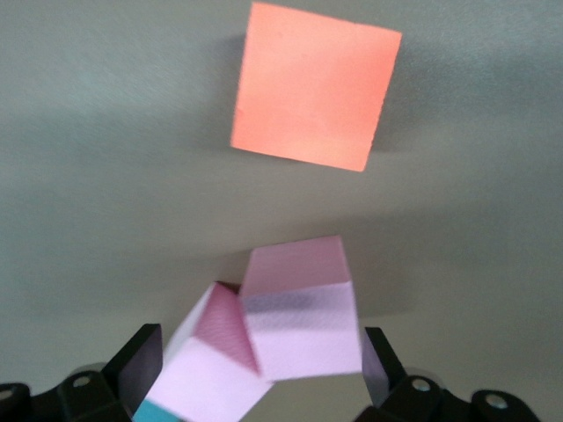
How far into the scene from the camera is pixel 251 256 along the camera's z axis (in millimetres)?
239

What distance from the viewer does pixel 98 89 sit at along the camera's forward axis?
20.6cm

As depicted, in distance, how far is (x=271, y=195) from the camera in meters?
0.223

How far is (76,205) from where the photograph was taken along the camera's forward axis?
0.766 feet

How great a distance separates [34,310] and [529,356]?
38.2cm

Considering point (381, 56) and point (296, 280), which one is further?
point (296, 280)

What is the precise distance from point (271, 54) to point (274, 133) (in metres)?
0.032

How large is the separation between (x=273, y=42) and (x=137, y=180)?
135 millimetres

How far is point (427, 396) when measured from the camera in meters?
0.099

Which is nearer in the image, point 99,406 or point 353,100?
point 99,406

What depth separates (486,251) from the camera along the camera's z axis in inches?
8.92

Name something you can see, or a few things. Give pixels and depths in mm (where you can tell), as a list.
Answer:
- orange foam cube (314, 87): 145 mm
- light blue foam cube (154, 411)

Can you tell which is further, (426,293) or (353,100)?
(426,293)

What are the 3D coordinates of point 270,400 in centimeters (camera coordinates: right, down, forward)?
(-1.2, 15.6, 28.4)

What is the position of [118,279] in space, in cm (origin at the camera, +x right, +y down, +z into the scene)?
(-12.4, 4.8, 25.2)

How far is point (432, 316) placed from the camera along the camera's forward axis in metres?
0.247

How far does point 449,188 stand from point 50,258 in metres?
0.283

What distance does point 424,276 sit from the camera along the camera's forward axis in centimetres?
23.6
